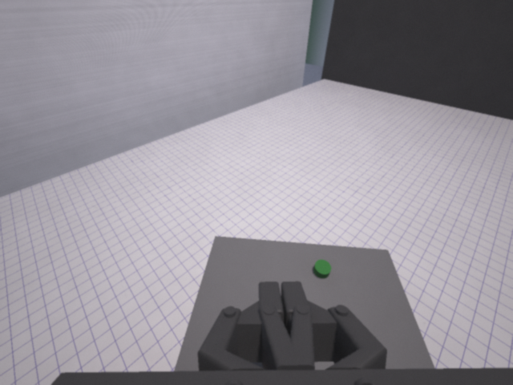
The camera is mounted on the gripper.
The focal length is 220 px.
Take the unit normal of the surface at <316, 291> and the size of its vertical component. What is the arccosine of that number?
0 degrees
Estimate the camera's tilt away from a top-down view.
48 degrees
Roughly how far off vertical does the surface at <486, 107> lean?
0 degrees
